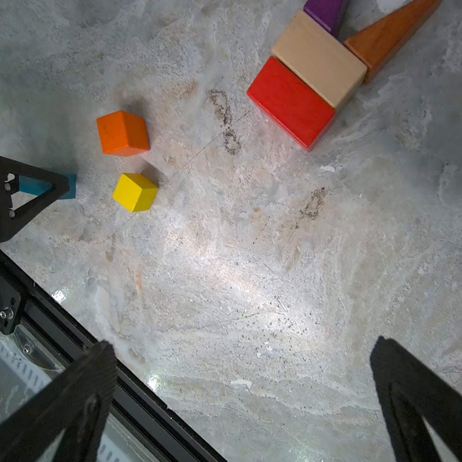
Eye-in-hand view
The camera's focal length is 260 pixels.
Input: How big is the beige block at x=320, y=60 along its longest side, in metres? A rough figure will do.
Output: 0.06 m
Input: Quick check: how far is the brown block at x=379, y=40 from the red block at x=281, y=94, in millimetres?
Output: 67 mm
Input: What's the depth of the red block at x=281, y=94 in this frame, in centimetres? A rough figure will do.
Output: 18 cm
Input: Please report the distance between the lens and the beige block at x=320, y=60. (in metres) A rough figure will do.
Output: 0.18 m
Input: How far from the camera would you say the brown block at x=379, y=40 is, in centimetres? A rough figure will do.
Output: 17 cm
